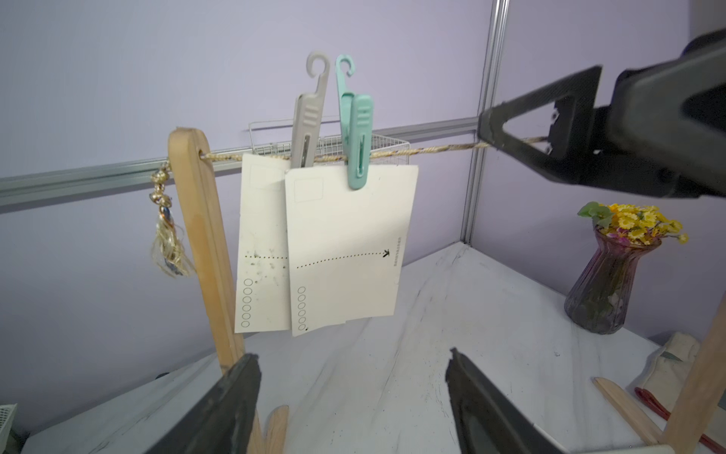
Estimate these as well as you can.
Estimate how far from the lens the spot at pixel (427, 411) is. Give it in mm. roughly 446 mm
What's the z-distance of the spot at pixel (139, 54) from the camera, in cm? roughly 37.5 cm
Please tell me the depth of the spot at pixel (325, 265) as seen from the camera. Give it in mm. roughly 203 mm
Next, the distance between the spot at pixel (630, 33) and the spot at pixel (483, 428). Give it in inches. roughly 31.2 in
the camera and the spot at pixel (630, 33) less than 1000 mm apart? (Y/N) Y
